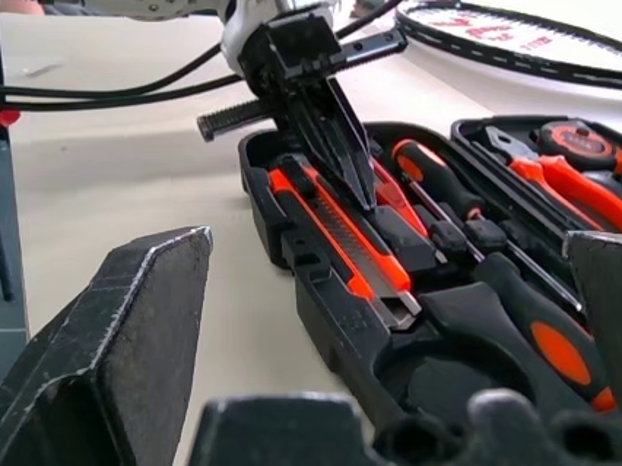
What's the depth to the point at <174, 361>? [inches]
3.2in

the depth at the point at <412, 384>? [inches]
8.0in

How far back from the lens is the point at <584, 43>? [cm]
60.5cm

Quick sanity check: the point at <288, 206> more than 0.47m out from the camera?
no

